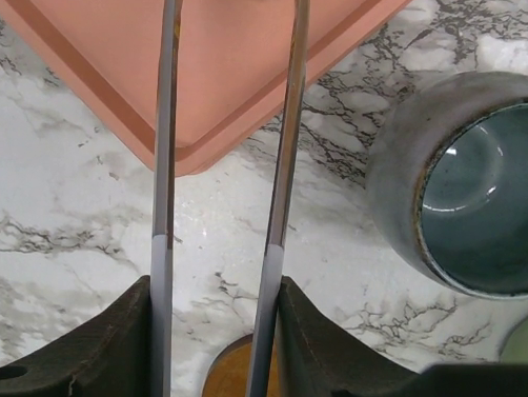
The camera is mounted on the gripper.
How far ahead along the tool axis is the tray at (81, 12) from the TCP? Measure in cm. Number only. 15.0
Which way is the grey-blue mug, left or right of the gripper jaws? right
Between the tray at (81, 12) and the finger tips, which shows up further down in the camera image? the finger tips
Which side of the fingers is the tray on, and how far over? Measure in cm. 7.1 left
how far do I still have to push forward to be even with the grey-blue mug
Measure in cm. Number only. 9.4
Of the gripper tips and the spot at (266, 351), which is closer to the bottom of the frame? the spot at (266, 351)
